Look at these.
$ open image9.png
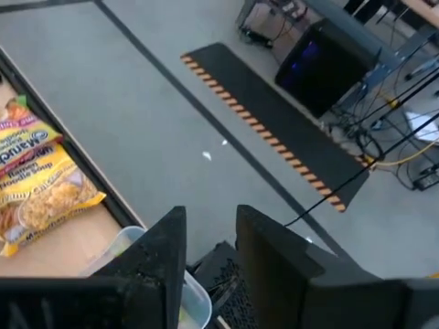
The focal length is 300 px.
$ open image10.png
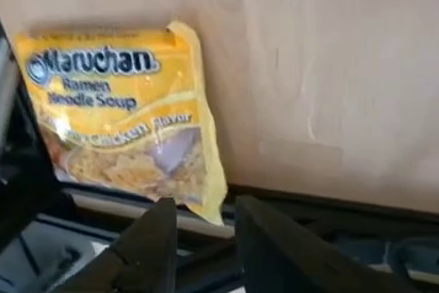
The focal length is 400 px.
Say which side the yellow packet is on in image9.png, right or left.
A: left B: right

A

